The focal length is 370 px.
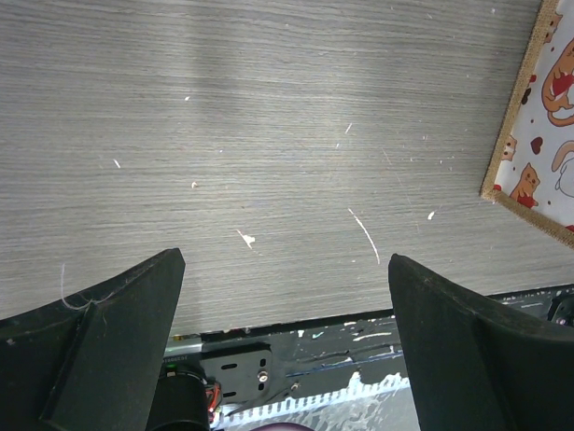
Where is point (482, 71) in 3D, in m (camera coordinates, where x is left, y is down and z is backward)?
(-0.174, -0.128, -0.321)

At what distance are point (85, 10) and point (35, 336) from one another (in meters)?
0.233

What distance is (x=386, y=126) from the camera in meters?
0.316

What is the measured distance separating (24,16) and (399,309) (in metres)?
0.264

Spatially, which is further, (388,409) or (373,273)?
(388,409)

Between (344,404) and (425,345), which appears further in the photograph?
(344,404)

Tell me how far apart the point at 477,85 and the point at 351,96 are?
12.5 cm

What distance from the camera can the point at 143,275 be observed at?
111 millimetres

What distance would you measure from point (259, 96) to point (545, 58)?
0.833ft

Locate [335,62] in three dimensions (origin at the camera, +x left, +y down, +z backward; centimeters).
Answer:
(-3.7, -11.9, -28.1)

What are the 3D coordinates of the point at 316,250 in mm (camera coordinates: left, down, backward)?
(-29, 33, -350)

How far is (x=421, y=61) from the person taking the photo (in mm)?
300

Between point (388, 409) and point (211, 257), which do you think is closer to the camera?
point (211, 257)

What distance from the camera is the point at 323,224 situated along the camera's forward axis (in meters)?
0.339

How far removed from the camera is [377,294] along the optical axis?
0.398m

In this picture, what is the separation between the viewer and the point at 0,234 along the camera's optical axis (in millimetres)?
264

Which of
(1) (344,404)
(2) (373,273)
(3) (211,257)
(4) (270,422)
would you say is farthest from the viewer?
(1) (344,404)

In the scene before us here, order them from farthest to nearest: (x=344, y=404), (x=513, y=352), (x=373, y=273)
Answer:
(x=344, y=404) → (x=373, y=273) → (x=513, y=352)

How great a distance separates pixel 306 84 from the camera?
28.2cm

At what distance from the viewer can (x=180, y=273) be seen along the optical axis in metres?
0.149

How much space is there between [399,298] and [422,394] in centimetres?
3.3

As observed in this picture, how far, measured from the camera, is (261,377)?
388mm

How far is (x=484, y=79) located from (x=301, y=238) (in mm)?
219
